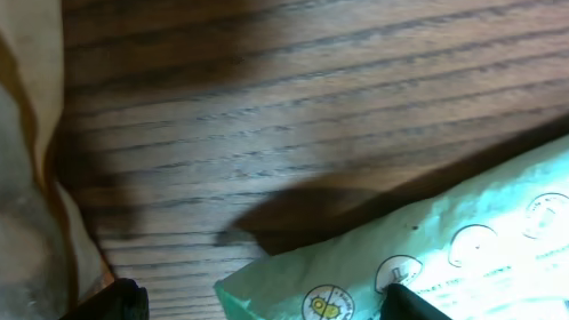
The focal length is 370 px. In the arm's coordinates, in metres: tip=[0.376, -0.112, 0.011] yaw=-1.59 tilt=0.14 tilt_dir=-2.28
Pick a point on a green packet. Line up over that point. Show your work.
Green packet: at (505, 248)
Spot straight below the gripper: (258, 300)
Offset right in the picture ~ 0.065 m
Offset up in the picture ~ 0.011 m
Picture right, in the arm's axes = (cos(yaw), sin(yaw)) = (cos(-1.59), sin(-1.59)) = (-0.019, -1.000)
Picture up, in the arm's axes = (-sin(yaw), cos(yaw)) = (1.000, -0.019)
Move = offset right * picture right + offset up * picture up = 0.065 * (-0.019, -1.000) + 0.011 * (1.000, -0.019) = (0.010, -0.065) m
Target = tip + move = (0.376, -0.112) + (0.010, -0.065) = (0.386, -0.177) m
Distance to move = sqrt(0.010**2 + (-0.065)**2) = 0.066 m
Lined up to begin with (within 0.02 m)? 0.066 >= 0.02, so no
